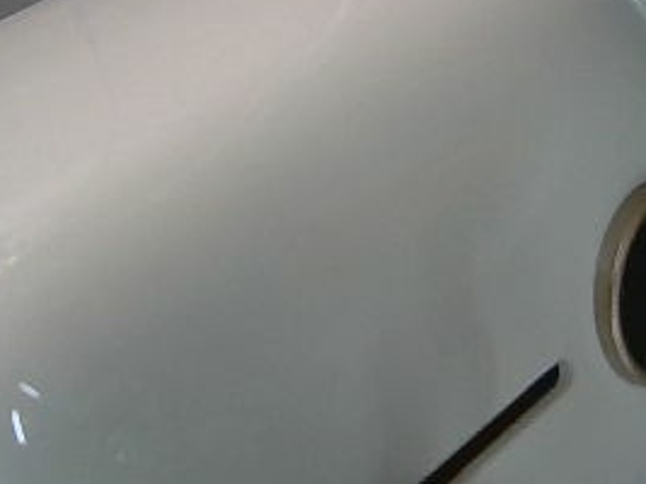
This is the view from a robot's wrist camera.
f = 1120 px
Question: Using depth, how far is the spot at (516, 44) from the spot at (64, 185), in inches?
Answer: Close to 3.2 in.

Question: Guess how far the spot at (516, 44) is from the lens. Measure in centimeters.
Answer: 19.8 cm or so.

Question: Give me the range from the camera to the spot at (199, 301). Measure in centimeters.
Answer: Roughly 17.0 cm.

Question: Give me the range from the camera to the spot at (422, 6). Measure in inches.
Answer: Roughly 8.0 in from the viewpoint.

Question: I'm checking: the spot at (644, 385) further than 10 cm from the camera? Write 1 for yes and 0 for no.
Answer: 1

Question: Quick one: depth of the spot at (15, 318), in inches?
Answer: Estimated at 6.5 in.

